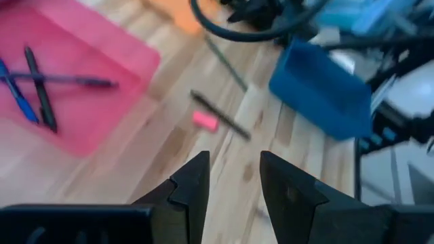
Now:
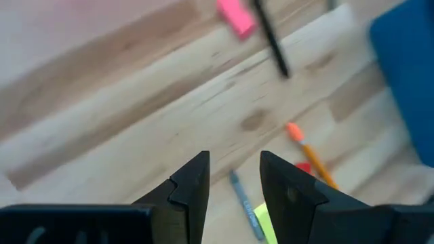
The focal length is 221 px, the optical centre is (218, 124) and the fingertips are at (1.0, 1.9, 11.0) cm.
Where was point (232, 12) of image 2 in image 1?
[203, 120]
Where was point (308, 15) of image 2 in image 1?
[238, 99]
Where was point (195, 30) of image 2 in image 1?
[190, 141]
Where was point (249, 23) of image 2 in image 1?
[214, 121]
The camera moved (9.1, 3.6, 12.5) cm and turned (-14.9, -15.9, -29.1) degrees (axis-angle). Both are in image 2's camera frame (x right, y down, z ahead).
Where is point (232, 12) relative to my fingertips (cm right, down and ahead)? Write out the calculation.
Same point in image 1: (203, 120)
Lens distortion: small
Corrected for the turn = (203, 120) rotated by (14.9, 15.9, 29.1) degrees = (283, 71)
Parallax in y = 71 - 12 = 59 px
Pixels from centre = 71 - 124 = -53 px
Depth = (focal length * move down - pixels from centre * move ahead) / parallax = (221 * 3.6 - (-53) * 12.5) / 59 = (795.6 - (-662.5)) / 59 = 1458.1 / 59 = 24.7 cm
Right of the camera = (x - centre x) * depth / focal length = (232 - 218) * 24.7 / 221 = 1.6 cm
Down from the camera = (y - centre y) * depth / focal length = (12 - 124) * 24.7 / 221 = -12.5 cm
From the fingertips = (right, down, depth) - fingertips = (1.6, -12.5, 24.7) - (1.0, 1.9, 11.0) = (0.6, -14.4, 13.7) cm
Between the fingers? no
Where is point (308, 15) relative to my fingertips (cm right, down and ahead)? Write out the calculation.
Same point in image 1: (238, 99)
Lens distortion: small
Corrected for the turn = (238, 99) rotated by (14.9, 15.9, 29.1) degrees = (331, 68)
Parallax in y = 68 - 15 = 53 px
Pixels from centre = 68 - 124 = -56 px
Depth = (focal length * move down - pixels from centre * move ahead) / parallax = (221 * 3.6 - (-56) * 12.5) / 53 = (795.6 - (-700)) / 53 = 1495.6 / 53 = 28.2 cm
Right of the camera ~ 11.6 cm
Down from the camera ~ -14.1 cm
From the fingertips = (right, down, depth) - fingertips = (11.6, -14.1, 28.2) - (1.0, 1.9, 11.0) = (10.6, -16.0, 17.2) cm
Between the fingers? no
